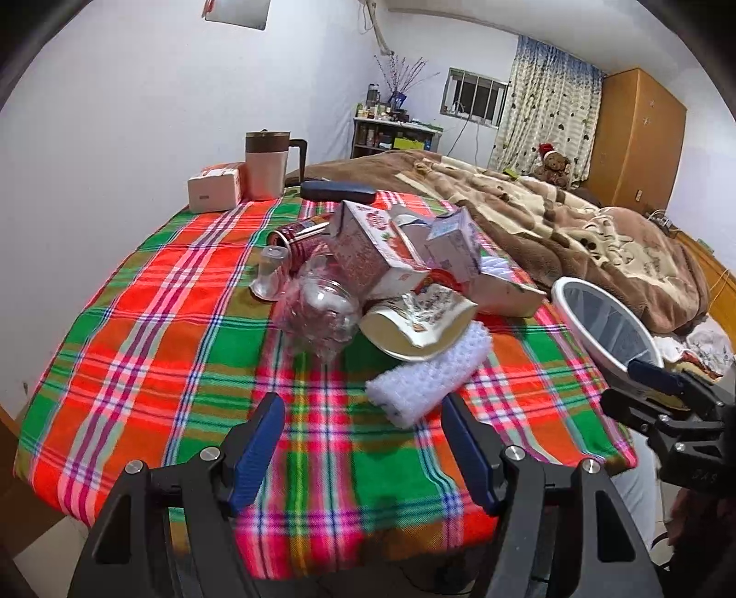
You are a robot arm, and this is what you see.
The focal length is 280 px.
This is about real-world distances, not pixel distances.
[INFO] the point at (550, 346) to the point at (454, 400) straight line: 22.6cm
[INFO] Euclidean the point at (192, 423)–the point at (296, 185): 60.5cm
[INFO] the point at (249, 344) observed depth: 21.2cm
